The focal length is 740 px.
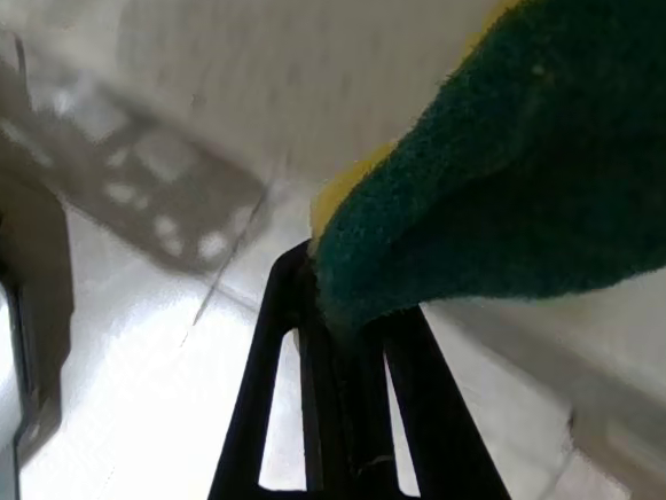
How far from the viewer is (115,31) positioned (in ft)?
0.560

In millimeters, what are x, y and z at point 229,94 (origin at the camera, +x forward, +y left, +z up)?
(176, 25, 37)

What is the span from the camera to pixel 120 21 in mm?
171

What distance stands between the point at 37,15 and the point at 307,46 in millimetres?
63

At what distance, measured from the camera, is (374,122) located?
181mm

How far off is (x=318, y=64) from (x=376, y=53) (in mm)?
14

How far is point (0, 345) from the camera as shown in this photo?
745 millimetres

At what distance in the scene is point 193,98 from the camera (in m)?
0.175

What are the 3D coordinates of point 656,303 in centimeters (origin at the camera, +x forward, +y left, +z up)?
(19.5, -8.1, -1.4)

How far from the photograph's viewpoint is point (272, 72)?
17.7 cm

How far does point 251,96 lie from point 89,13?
4.2 centimetres

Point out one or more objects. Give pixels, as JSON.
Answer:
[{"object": "sponge", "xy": [548, 148]}]

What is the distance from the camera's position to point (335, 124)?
0.590 ft

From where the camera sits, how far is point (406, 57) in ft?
0.595
